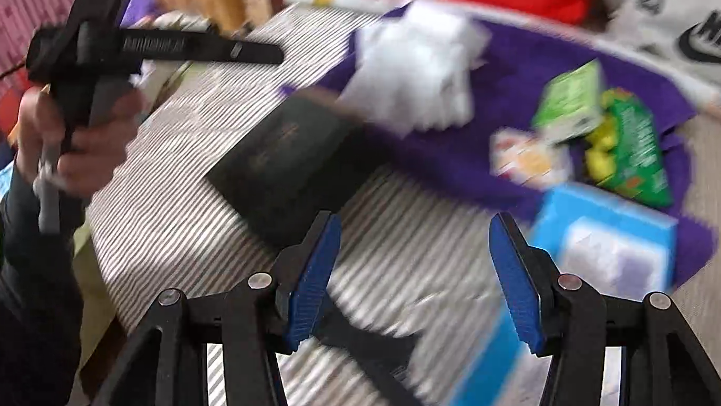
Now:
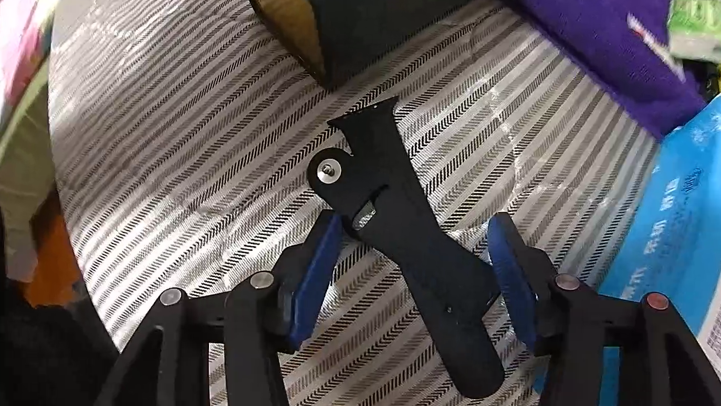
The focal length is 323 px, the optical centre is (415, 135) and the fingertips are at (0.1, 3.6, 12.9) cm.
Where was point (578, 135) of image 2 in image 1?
[456, 252]
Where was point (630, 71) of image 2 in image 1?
[487, 192]
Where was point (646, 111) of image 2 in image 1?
[513, 209]
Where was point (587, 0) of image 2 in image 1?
[449, 147]
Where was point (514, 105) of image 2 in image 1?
[404, 245]
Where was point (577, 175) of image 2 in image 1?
[457, 282]
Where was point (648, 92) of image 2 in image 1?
[509, 199]
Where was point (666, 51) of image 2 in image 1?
[541, 145]
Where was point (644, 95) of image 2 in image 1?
[507, 201]
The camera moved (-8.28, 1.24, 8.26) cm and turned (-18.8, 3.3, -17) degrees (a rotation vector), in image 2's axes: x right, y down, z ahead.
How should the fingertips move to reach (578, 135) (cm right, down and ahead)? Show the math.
Same point in image 1: (456, 252)
Lens distortion: too large to triangulate
Depth ≈ 15.2 cm
Right of the camera ≈ 8.5 cm
Down from the camera ≈ 0.0 cm
Offset = (right, down, depth) − fingertips = (8.5, 0.0, 15.2) − (0.1, 3.6, 12.9) = (8.4, -3.6, 2.3) cm
Between the fingers? no
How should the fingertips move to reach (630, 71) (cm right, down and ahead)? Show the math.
Same point in image 1: (487, 192)
Lens distortion: too large to triangulate
Depth ≈ 14.6 cm
Right of the camera ≈ 11.8 cm
Down from the camera ≈ -3.5 cm
Offset = (right, down, depth) − fingertips = (11.8, -3.5, 14.6) − (0.1, 3.6, 12.9) = (11.7, -7.1, 1.7) cm
Between the fingers? no
